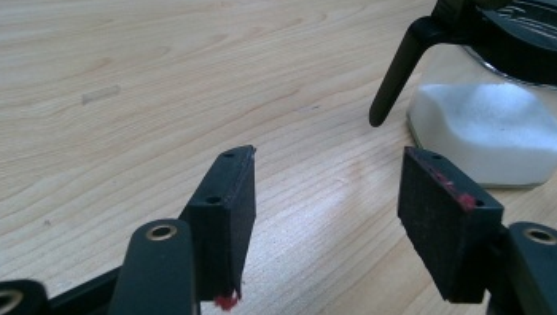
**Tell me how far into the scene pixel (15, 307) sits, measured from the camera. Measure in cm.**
approximately 5.3 cm

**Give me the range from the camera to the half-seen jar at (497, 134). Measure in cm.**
approximately 16.3 cm

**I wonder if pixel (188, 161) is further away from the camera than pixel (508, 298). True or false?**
true

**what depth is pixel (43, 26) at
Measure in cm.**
approximately 26.5 cm

